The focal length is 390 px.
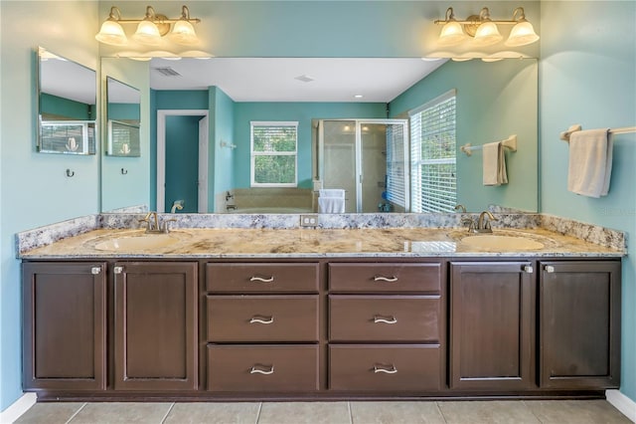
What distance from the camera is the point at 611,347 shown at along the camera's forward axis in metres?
2.02

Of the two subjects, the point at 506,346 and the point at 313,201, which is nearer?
the point at 506,346

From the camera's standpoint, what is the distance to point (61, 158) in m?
2.24

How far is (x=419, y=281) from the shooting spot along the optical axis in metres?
2.00

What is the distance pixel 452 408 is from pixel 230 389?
1148 mm

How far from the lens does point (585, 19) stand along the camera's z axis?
7.29 ft

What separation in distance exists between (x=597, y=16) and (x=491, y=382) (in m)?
2.05

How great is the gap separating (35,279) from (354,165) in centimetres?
194

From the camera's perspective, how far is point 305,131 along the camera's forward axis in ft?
8.84

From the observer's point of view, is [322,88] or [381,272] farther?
[322,88]

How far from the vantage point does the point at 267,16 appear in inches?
103

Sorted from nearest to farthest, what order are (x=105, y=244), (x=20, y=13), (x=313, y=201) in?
(x=20, y=13) < (x=105, y=244) < (x=313, y=201)

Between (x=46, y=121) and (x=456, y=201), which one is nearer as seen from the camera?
(x=46, y=121)

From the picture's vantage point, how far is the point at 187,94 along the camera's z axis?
2668 millimetres

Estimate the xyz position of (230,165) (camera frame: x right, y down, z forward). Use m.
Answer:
(-0.61, -0.32, 2.70)

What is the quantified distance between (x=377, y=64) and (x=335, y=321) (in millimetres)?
1714

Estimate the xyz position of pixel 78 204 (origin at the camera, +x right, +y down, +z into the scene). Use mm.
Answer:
(-1482, -46, 2420)

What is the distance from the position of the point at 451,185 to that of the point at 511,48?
3.28 feet

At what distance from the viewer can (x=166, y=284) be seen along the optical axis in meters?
1.97

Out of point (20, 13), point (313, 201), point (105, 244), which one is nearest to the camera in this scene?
point (20, 13)

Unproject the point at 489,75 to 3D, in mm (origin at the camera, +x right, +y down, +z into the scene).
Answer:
(1171, -933, 2676)

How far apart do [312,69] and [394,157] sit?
818 mm

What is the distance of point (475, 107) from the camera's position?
271cm
